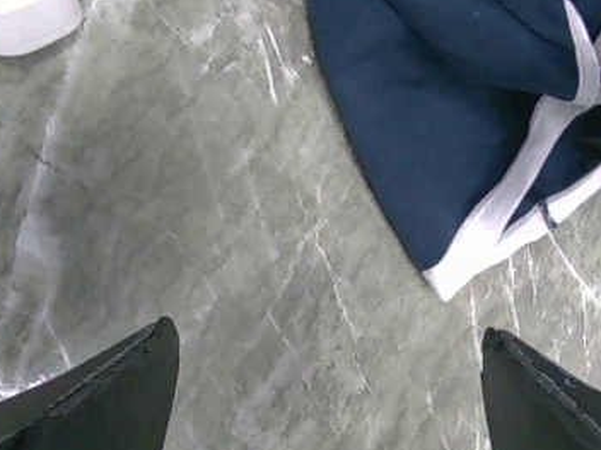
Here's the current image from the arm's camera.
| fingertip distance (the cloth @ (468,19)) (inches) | 6 |
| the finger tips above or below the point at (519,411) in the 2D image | above |
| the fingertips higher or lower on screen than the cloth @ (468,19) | lower |
